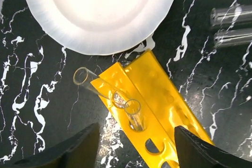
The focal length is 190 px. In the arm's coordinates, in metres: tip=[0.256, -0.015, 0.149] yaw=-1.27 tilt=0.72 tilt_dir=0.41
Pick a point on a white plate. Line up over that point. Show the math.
White plate: pixel (102, 17)
Going straight down, the gripper lands at: (142, 115)
Offset right in the image ≈ -0.067 m
Offset up in the image ≈ 0.124 m
Image right, in the arm's axes = (cos(yaw), sin(yaw)) = (cos(-1.27), sin(-1.27)) = (0.296, -0.955)
Image up, in the arm's axes = (-sin(yaw), cos(yaw)) = (0.955, 0.296)
Move = offset right × image right + offset up × image up = -0.067 × (0.296, -0.955) + 0.124 × (0.955, 0.296) = (0.099, 0.101) m
Goal = tip + move = (0.256, -0.015) + (0.099, 0.101) = (0.355, 0.086) m
Distance to move = √(0.099² + 0.101²) = 0.141 m
Lined up before moving (within 0.02 m)? 0.141 ≥ 0.02, so no
